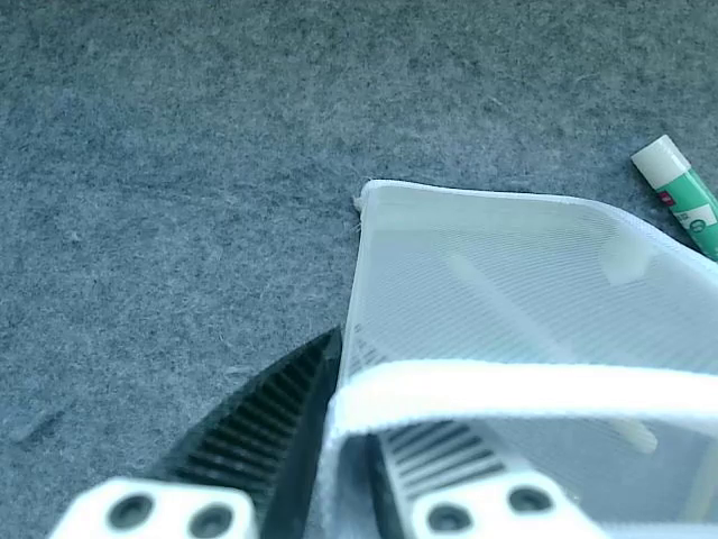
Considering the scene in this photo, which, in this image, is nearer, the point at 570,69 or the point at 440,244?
the point at 440,244

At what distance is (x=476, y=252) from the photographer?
26.5cm

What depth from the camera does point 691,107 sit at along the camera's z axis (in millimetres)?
285

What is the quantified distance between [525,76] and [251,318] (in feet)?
0.678

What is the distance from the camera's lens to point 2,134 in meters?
0.299

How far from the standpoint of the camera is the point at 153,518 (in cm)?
7.2

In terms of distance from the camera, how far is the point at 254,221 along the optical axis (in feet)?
0.940

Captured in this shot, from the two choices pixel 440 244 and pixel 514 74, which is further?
pixel 514 74

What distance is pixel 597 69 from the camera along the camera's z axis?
0.950 ft

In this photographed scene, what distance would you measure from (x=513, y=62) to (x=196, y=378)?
0.252 meters

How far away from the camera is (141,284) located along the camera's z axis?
0.285m

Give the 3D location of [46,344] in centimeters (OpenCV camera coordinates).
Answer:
(-17.4, 4.2, 28.3)

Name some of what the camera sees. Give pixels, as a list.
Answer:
- white mesh pouch [505,316]

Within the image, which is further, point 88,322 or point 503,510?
point 88,322

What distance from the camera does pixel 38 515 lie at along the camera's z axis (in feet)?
0.894

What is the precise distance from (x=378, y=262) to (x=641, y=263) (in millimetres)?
136

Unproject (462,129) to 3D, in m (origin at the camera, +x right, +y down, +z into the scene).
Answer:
(0.059, -0.079, 0.288)

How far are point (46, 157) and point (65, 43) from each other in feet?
0.235
